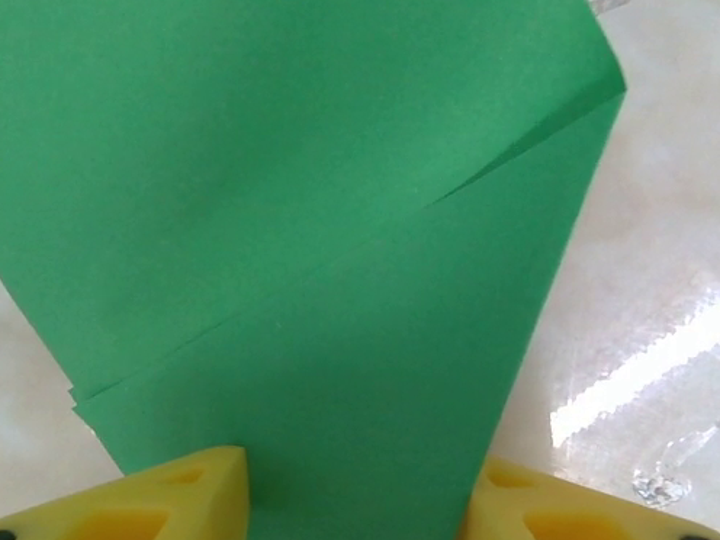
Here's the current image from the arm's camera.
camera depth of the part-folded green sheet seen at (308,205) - 3.6 inches
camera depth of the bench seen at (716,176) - 3.6 inches
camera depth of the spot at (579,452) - 3.8 inches
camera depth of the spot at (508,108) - 3.4 inches
